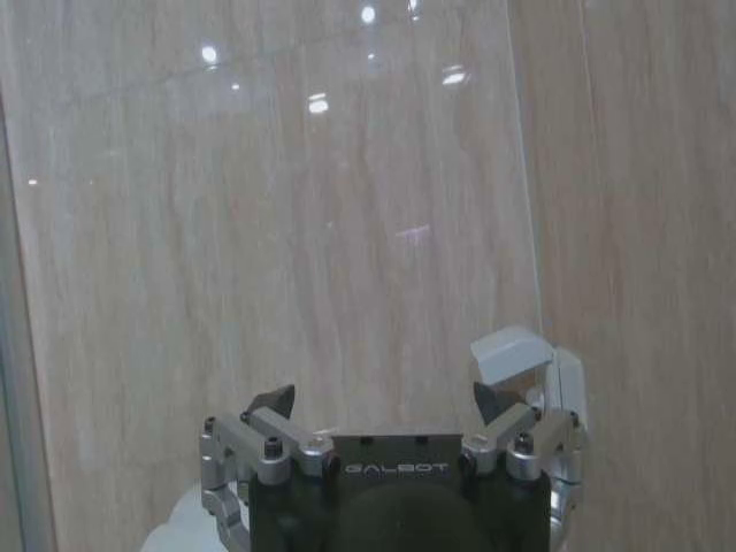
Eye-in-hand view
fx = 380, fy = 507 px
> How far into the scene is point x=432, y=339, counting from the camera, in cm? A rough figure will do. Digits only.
61
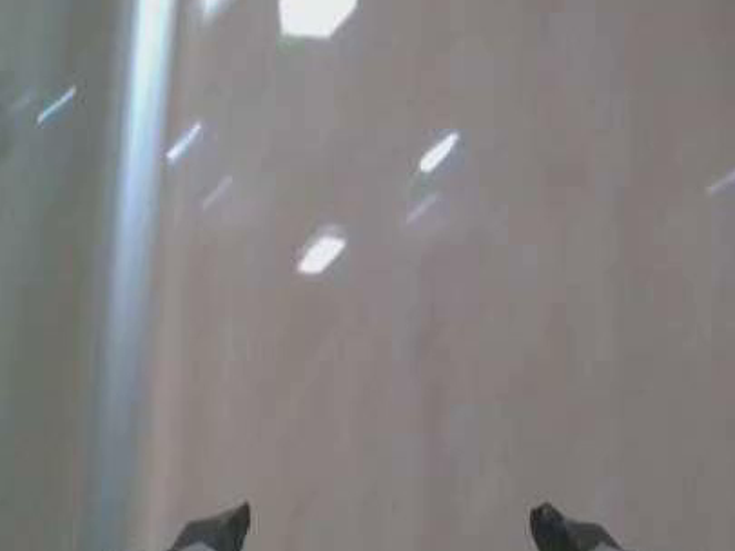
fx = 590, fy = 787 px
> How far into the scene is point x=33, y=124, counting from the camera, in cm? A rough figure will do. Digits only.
64
